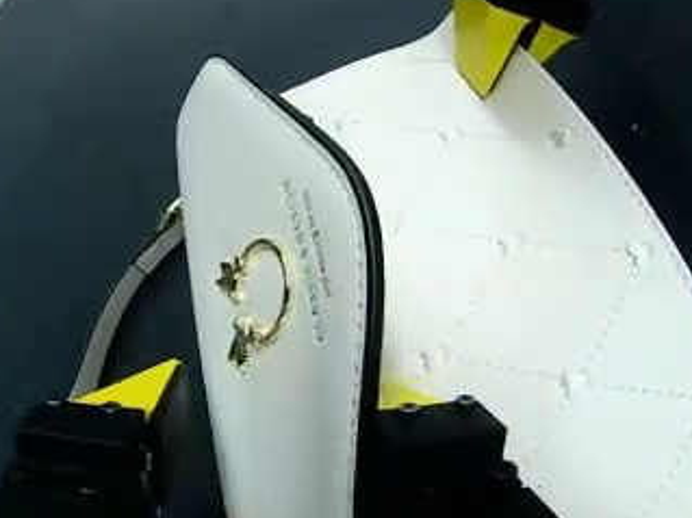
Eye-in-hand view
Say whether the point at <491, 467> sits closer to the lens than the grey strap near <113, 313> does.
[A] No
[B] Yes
[B]
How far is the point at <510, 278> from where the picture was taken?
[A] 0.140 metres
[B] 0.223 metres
[A]
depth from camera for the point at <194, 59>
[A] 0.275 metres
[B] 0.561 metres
[A]
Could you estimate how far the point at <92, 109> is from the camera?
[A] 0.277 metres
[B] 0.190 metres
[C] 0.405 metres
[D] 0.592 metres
[A]
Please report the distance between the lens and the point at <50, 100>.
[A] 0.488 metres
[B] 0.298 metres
[B]
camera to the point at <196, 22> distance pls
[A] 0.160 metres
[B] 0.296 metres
[B]
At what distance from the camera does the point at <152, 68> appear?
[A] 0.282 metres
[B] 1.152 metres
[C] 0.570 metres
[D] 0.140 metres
[A]
